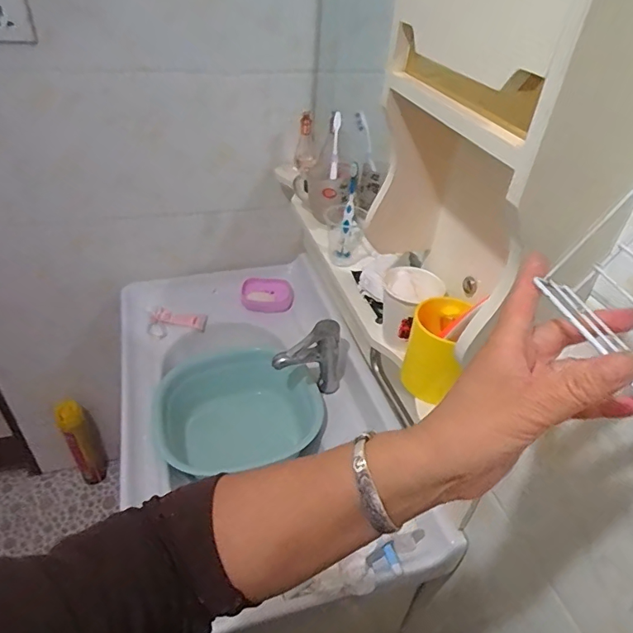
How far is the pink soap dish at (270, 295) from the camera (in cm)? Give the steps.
Opposite edges: (240, 294), (294, 296)
Real size ≈ 13.1 cm
Size in the image = √((294 − 240)² + (296 − 294)²) = 54 px
Focal length ≈ 480 px
Depth = focal length × real size / size in the image = 480 × 13.1 / 54 = 116.4 cm
